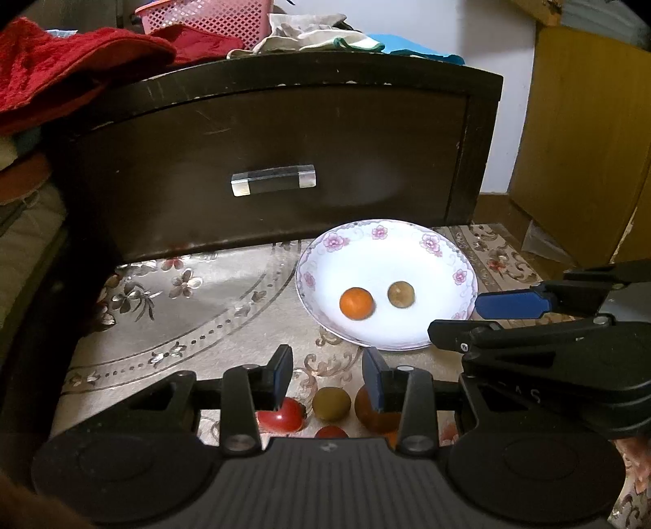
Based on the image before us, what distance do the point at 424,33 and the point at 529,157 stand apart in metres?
0.46

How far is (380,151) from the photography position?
0.31m

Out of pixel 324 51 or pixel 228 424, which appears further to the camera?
pixel 324 51

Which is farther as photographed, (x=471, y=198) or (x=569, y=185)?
(x=569, y=185)

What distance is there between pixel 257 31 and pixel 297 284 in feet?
1.38

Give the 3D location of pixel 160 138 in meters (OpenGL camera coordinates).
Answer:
(-0.173, 0.148, -0.253)

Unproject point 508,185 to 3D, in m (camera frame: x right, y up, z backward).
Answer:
(0.581, 0.309, -0.815)

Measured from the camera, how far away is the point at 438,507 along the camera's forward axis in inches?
1.57

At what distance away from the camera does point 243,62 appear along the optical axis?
0.22 meters

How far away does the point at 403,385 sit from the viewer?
10.2 centimetres

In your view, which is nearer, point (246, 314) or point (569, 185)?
point (246, 314)

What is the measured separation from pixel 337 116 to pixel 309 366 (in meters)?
0.24

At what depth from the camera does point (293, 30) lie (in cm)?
26.1

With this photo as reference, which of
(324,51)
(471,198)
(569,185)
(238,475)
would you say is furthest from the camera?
(569,185)

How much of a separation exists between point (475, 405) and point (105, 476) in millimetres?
92

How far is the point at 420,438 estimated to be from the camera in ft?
0.20

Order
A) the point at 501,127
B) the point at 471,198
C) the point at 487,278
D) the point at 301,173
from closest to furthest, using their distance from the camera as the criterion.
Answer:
the point at 301,173
the point at 487,278
the point at 471,198
the point at 501,127

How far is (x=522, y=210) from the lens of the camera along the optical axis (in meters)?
0.78

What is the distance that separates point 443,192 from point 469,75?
15.7 centimetres

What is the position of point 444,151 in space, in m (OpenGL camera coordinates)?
(0.139, 0.155, -0.319)

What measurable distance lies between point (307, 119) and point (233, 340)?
22.9 centimetres

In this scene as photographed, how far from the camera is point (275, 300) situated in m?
0.31

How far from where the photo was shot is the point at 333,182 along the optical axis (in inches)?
13.00
